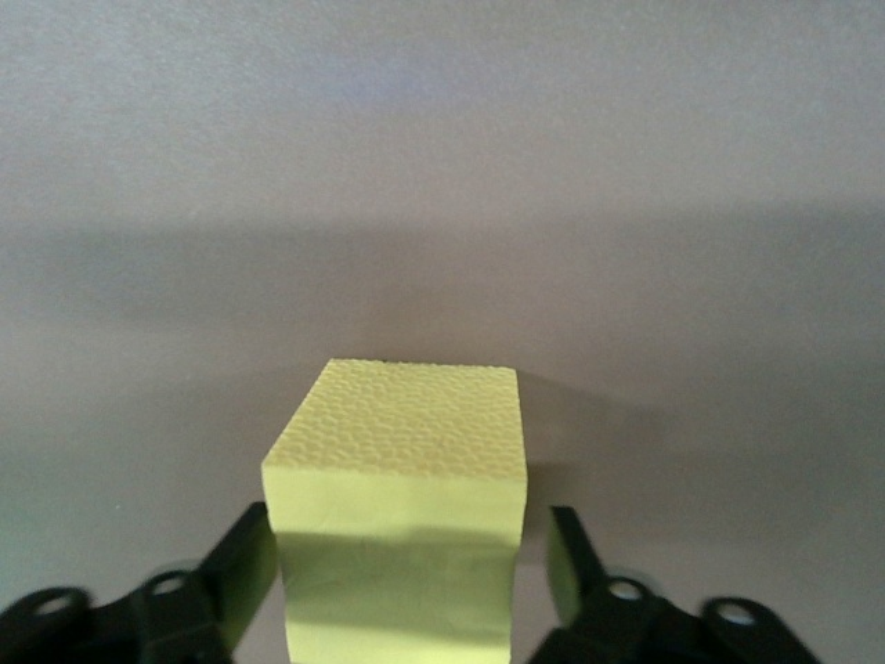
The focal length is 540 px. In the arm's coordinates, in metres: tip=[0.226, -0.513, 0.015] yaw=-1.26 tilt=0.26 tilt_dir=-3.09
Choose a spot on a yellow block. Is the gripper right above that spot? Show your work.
Yellow block: pixel (401, 471)
Going straight down, the gripper lands at: (413, 540)
Error right in the picture ≈ 0.003 m
Error up in the picture ≈ 0.046 m
Picture right, in the arm's axes = (cos(yaw), sin(yaw)) = (cos(-1.26), sin(-1.26)) = (0.306, -0.952)
Picture up, in the arm's axes = (-sin(yaw), cos(yaw)) = (0.952, 0.306)
Move = error right × picture right + error up × picture up = 0.003 × (0.306, -0.952) + 0.046 × (0.952, 0.306) = (0.045, 0.011) m
Target = tip + move = (0.226, -0.513) + (0.045, 0.011) = (0.271, -0.502) m
Length of the move = √(0.045² + 0.011²) = 0.046 m
Lined up (within 0.02 m)? 0.046 ≥ 0.02, so no
